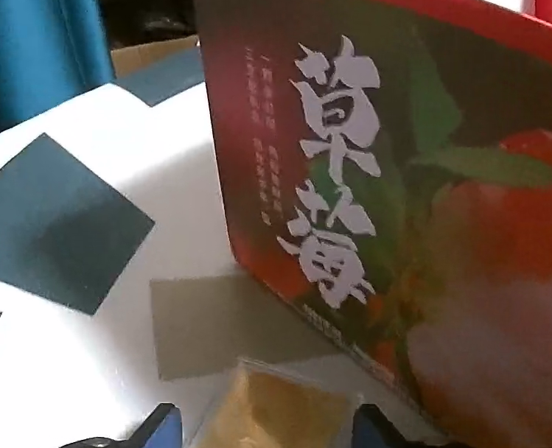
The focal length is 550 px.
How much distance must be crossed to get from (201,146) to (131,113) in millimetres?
64

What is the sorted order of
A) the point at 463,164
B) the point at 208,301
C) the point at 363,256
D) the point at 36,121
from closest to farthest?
the point at 463,164
the point at 363,256
the point at 208,301
the point at 36,121

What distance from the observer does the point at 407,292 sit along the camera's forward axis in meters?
0.135

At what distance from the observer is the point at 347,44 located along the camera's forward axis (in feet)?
0.363

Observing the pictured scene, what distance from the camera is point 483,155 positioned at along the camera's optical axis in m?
0.096

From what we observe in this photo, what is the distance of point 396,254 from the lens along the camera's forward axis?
0.431 ft

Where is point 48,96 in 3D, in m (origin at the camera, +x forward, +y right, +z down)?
(0.369, -0.163, -0.095)

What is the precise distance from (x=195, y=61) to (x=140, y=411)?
269 millimetres

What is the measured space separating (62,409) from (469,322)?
5.10 inches

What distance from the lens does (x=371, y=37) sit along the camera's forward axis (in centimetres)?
10.4

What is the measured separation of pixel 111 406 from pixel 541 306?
0.132 m

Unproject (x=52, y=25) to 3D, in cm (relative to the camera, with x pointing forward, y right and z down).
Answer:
(35.2, -15.6, -14.5)

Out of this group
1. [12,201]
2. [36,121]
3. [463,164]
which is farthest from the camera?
[36,121]

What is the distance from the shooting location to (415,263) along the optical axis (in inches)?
5.00

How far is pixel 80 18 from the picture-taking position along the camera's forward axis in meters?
0.498

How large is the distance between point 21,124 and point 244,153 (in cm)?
22.6

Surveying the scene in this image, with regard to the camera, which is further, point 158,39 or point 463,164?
point 158,39

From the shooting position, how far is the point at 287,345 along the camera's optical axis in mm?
182

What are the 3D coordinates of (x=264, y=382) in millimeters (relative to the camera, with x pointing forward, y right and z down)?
(172, -4, 50)

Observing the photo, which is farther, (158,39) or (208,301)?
(158,39)

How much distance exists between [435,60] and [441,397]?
9.4cm

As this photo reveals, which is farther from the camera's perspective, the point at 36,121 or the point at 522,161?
the point at 36,121

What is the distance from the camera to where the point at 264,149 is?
0.516ft
